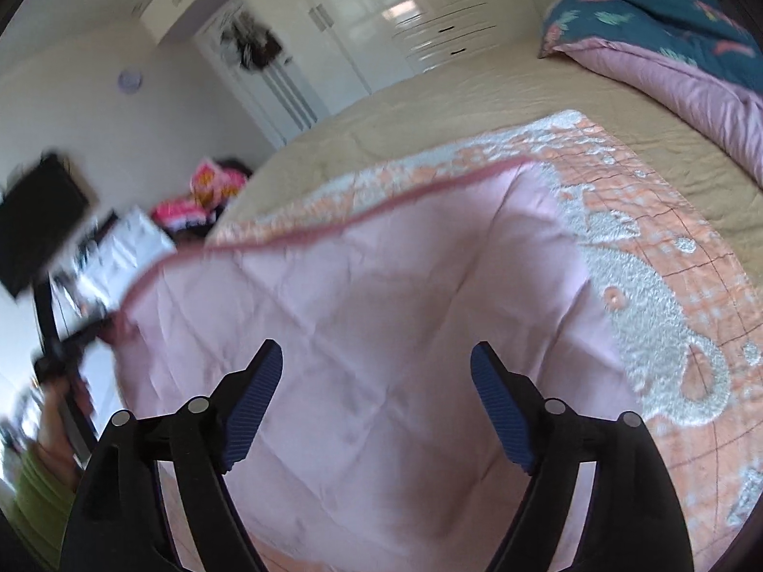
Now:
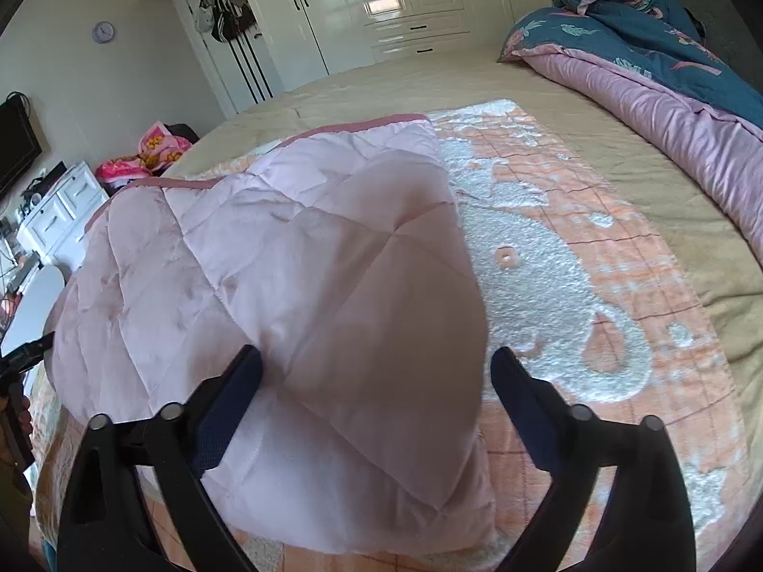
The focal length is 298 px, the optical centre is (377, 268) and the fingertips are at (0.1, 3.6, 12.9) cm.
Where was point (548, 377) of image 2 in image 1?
[656, 411]
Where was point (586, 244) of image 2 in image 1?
[677, 275]
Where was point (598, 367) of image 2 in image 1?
[692, 396]
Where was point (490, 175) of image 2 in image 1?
[582, 206]
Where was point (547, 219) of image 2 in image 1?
[642, 252]
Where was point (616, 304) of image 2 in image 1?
[704, 333]
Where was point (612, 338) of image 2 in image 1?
[702, 368]
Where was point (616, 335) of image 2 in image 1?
[705, 364]
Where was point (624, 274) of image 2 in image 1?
[709, 301]
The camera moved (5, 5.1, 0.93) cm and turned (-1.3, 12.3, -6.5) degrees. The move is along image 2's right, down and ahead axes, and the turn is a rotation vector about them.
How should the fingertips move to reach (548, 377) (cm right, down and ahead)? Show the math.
Same point in image 1: (656, 411)
Lens distortion: too large to triangulate
Estimated depth ≈ 15.0 cm
Right of the camera ≈ 10.4 cm
Down from the camera ≈ 6.6 cm
Offset = (right, down, depth) - fingertips = (10.4, 6.6, 15.0) - (0.1, 3.6, 12.9) = (10.3, 3.0, 2.1) cm
Is that point where the fingertips would close? no
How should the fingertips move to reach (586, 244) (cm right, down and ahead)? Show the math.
Same point in image 1: (677, 275)
Lens distortion: too large to triangulate
Estimated depth ≈ 20.8 cm
Right of the camera ≈ 17.9 cm
Down from the camera ≈ -2.1 cm
Offset = (right, down, depth) - fingertips = (17.9, -2.1, 20.8) - (0.1, 3.6, 12.9) = (17.8, -5.7, 7.9) cm
Is that point where the fingertips would close? no
